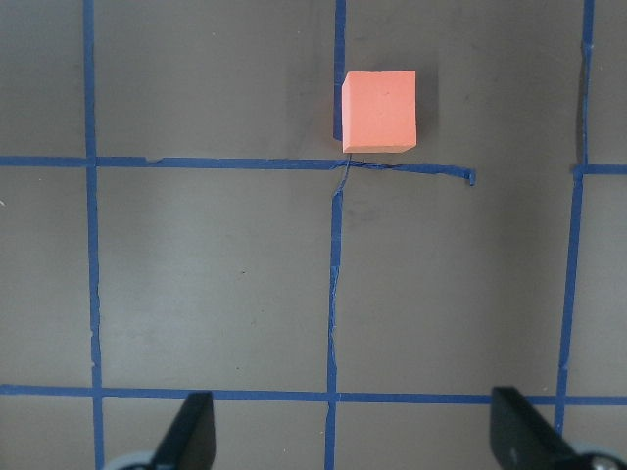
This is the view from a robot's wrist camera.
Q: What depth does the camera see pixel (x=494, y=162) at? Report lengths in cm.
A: 44.8 centimeters.
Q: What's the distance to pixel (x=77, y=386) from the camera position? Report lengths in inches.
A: 18.7 inches.
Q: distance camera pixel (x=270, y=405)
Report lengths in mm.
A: 476 millimeters.
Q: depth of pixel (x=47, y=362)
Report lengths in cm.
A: 47.2 centimeters.
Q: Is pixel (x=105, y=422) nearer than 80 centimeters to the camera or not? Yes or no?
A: Yes.
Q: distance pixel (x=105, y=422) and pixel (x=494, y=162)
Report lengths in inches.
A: 19.0 inches.
